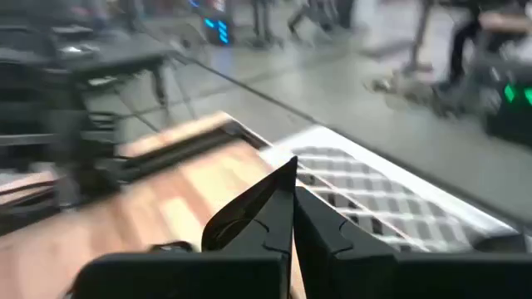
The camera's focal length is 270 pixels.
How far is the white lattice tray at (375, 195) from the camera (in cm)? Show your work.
True size ≈ 27.6 cm
Edges: (277, 143), (473, 247)
Size in pixels = √((473 - 277)² + (247 - 143)²) = 222 px
Depth = focal length · true size / size in pixels = 270 · 27.6 / 222 = 33.6 cm
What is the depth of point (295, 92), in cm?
317.0
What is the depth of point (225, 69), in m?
3.92
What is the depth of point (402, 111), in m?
2.71
